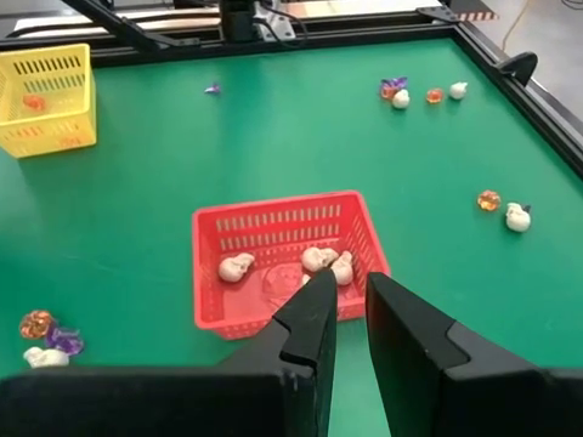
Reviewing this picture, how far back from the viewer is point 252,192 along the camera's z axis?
442mm

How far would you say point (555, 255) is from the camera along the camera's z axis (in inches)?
15.37

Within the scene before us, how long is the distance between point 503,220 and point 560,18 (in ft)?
10.413

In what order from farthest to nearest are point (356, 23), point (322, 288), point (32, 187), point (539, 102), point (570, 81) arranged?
point (570, 81), point (356, 23), point (539, 102), point (32, 187), point (322, 288)

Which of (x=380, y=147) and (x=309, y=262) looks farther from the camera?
(x=380, y=147)

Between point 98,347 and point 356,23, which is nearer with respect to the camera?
point 98,347

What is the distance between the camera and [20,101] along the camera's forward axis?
525mm

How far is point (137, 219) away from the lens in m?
0.418

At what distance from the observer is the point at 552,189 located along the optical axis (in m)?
0.449

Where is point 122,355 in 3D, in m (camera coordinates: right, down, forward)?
(-0.137, 0.111, 0.325)

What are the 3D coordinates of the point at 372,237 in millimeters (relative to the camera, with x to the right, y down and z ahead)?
(69, 16, 331)

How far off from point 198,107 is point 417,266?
0.357 metres

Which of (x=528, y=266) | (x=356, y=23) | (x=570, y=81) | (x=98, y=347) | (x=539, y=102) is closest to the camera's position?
(x=98, y=347)

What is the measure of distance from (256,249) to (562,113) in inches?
86.99

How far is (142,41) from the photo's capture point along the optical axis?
588 mm

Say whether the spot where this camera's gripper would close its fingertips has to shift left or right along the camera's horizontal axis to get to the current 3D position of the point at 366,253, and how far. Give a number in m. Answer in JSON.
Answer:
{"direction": "right", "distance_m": 0.049}

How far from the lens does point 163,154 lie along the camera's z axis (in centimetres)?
48.2

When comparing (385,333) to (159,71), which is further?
(159,71)

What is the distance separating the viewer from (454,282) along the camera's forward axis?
14.56 inches

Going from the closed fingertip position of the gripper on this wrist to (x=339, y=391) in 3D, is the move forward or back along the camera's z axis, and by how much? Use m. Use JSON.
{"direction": "forward", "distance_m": 0.195}

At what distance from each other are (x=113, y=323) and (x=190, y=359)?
7.7cm

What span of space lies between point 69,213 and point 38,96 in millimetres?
217

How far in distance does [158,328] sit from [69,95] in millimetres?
379

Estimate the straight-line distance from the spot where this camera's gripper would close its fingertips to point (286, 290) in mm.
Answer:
259

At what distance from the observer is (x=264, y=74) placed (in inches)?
23.54

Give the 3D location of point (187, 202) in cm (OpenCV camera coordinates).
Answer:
(-11.2, -1.8, 43.4)

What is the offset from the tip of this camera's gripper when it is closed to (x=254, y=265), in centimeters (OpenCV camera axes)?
(-5.2, 2.6, 27.1)
